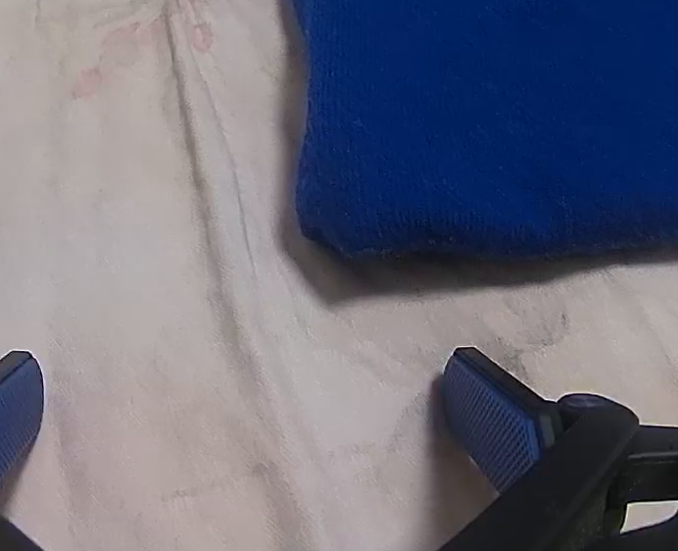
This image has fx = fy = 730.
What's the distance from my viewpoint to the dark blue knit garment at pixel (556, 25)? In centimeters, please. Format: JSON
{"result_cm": 18.8}
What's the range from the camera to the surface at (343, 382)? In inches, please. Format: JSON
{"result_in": 6.2}
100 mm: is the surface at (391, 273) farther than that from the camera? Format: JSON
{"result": true}
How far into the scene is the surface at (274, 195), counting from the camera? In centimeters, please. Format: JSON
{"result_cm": 18.7}
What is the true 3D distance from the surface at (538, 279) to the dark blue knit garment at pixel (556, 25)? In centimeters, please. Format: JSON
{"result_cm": 7.1}
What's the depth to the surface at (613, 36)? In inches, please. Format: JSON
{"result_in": 7.4}
